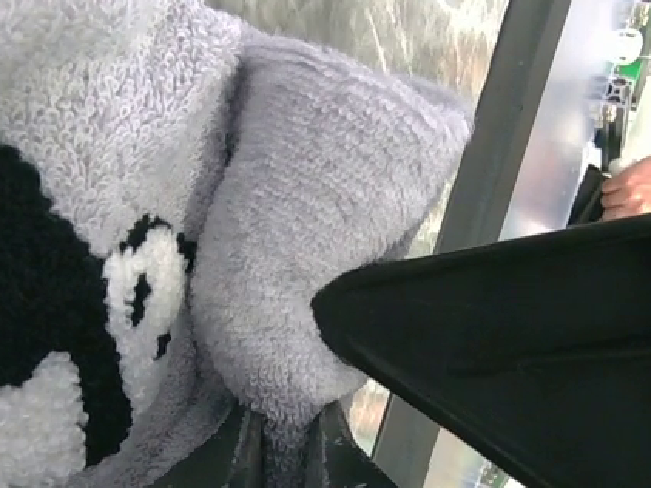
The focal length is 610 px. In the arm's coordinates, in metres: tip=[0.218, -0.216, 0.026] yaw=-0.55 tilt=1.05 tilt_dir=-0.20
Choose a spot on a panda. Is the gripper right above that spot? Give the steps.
Panda: pixel (22, 342)
Spot straight below the gripper: (239, 380)
Error right in the picture ≈ -0.053 m
Error up in the picture ≈ 0.043 m
Picture right, in the arm's axes = (cos(yaw), sin(yaw)) = (cos(-0.55), sin(-0.55)) = (0.853, -0.523)
Picture up, in the arm's axes = (-sin(yaw), cos(yaw)) = (0.523, 0.853)
Move = error right × picture right + error up × picture up = -0.053 × (0.853, -0.523) + 0.043 × (0.523, 0.853) = (-0.023, 0.064) m
Goal = tip + move = (0.218, -0.216) + (-0.023, 0.064) = (0.195, -0.152) m
Length of the move = √((-0.023)² + 0.064²) = 0.068 m
Lined up (within 0.02 m)? 0.068 ≥ 0.02, so no
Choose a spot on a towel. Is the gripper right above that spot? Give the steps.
Towel: pixel (101, 187)
Spot straight below the gripper: (239, 380)
Error right in the picture ≈ -0.033 m
Error up in the picture ≈ 0.062 m
Picture right, in the arm's axes = (cos(yaw), sin(yaw)) = (cos(-0.55), sin(-0.55)) = (0.853, -0.523)
Picture up, in the arm's axes = (-sin(yaw), cos(yaw)) = (0.523, 0.853)
Move = error right × picture right + error up × picture up = -0.033 × (0.853, -0.523) + 0.062 × (0.523, 0.853) = (0.004, 0.070) m
Goal = tip + move = (0.218, -0.216) + (0.004, 0.070) = (0.222, -0.146) m
Length of the move = √(0.004² + 0.070²) = 0.070 m
Lined up (within 0.02 m)? 0.070 ≥ 0.02, so no
